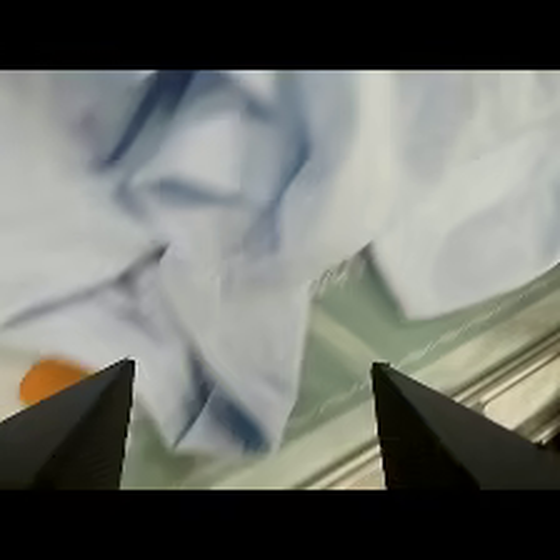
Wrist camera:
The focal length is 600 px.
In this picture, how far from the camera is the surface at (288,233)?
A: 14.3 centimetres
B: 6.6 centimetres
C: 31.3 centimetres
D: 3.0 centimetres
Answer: C
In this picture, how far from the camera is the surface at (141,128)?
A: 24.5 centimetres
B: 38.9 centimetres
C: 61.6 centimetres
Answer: A
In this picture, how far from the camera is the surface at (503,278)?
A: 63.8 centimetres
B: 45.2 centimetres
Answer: B
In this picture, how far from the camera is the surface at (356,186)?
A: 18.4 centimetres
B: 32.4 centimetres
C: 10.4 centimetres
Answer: B
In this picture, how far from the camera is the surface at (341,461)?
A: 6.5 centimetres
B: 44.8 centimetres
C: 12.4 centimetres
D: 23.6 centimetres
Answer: B
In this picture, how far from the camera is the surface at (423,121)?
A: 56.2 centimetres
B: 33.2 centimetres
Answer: B
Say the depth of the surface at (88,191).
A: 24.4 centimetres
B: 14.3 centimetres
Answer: A
